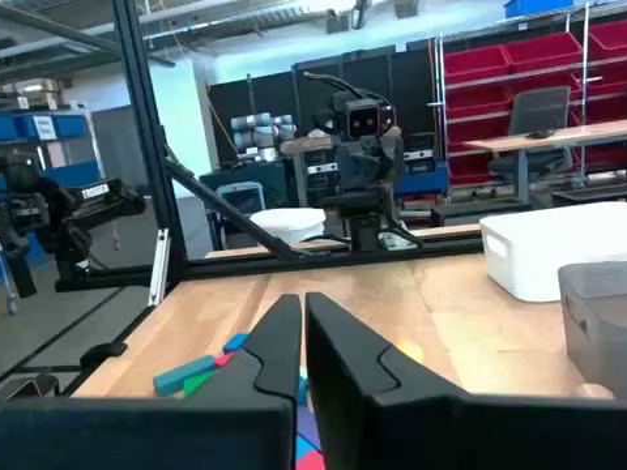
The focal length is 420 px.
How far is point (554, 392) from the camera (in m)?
0.36
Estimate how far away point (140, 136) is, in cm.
75.9
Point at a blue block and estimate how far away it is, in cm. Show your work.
Pixel: (169, 383)
Endpoints: (156, 389), (213, 364)
Size in the image = sqrt((213 - 156)**2 + (389 - 364)**2) = 62 px
True size ~ 6.6 cm
Depth = focal length * true size / size in the image = 420 * 6.6 / 62 = 44.7 cm
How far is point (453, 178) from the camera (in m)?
3.67
